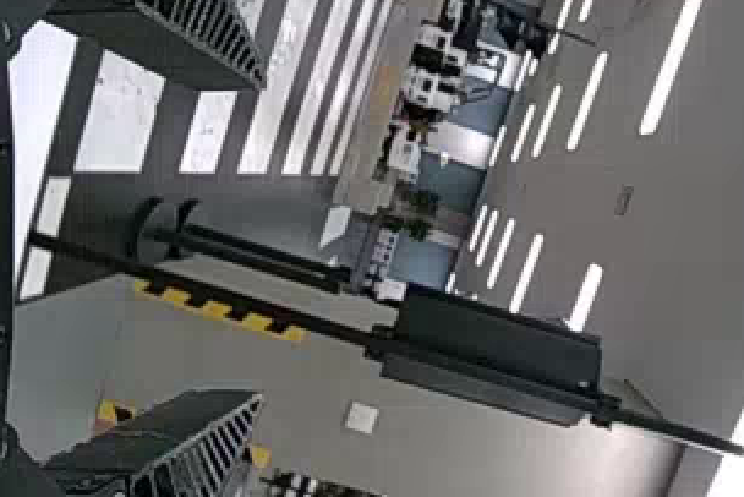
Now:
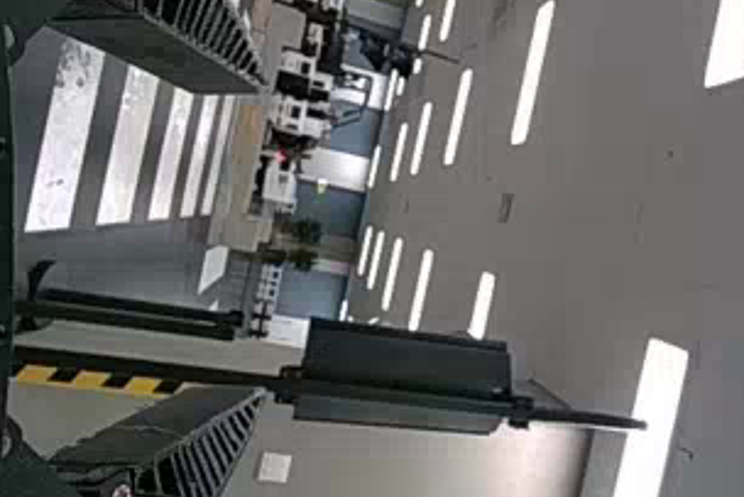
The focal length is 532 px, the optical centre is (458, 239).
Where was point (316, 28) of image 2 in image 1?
[456, 3]
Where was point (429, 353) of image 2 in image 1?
[519, 336]
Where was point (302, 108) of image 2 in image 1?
[433, 82]
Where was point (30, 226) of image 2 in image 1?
[184, 167]
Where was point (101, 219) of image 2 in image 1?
[242, 168]
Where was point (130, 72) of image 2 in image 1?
[280, 35]
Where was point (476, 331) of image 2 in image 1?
[574, 323]
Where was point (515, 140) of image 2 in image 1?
[644, 130]
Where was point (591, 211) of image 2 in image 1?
[716, 214]
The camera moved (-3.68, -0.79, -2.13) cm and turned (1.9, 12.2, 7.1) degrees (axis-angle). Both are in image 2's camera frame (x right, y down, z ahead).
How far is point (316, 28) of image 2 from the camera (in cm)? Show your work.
In image 1: (456, 3)
Lens distortion: small
Corrected for the turn = (456, 3) rotated by (-1.9, -12.2, -7.1) degrees = (313, 26)
Parallax in x = 313 - 316 = -3 px, too small to triangulate
Estimated depth ≈ 793.5 cm
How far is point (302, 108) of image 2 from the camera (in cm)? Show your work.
In image 1: (433, 82)
Lens distortion: small
Corrected for the turn = (433, 82) rotated by (-1.9, -12.2, -7.1) degrees = (299, 107)
Parallax in x = 299 - 302 = -3 px, too small to triangulate
Estimated depth ≈ 820.3 cm
